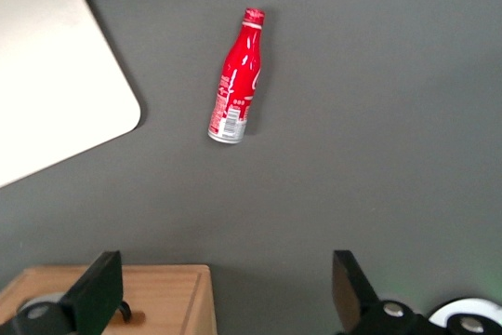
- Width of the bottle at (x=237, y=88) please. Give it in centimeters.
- The true width of the bottle at (x=237, y=88) is 5.1 centimeters.
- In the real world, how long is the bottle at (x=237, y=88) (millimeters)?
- At its longest, the bottle at (x=237, y=88) measures roughly 187 millimeters.
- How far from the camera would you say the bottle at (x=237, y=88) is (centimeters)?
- From the viewpoint of this photo, the bottle at (x=237, y=88) is 48.8 centimeters away.
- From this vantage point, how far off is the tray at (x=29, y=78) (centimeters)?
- The distance between the lens and the tray at (x=29, y=78) is 54.2 centimeters.
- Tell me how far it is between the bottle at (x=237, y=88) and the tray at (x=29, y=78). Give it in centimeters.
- The distance from the bottle at (x=237, y=88) to the tray at (x=29, y=78) is 32.4 centimeters.
